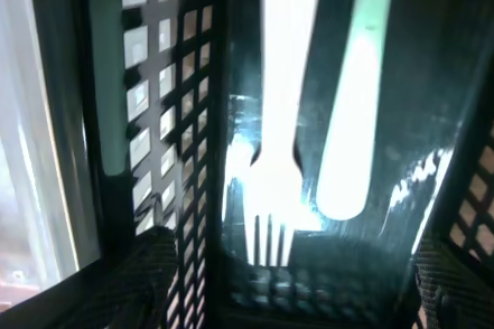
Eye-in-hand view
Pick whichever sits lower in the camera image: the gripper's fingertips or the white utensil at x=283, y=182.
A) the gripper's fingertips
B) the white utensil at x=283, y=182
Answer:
A
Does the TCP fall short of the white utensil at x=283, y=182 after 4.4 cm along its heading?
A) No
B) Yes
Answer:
B
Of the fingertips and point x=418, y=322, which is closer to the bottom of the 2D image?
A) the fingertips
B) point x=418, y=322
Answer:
B
